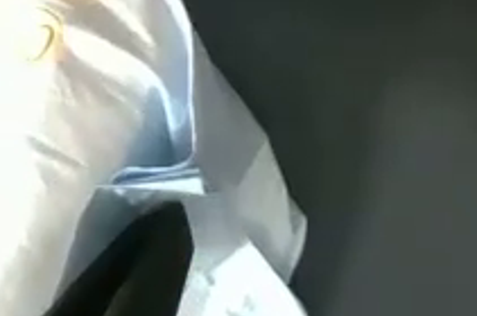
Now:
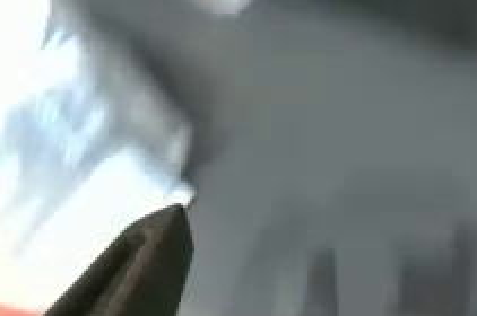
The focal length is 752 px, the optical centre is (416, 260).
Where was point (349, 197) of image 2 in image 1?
out of view
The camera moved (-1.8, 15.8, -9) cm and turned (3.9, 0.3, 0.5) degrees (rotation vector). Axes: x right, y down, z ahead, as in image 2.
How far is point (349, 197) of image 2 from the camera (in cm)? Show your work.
Same point in image 1: out of view, so can't triangulate
Depth by eye ≈ 26.3 cm
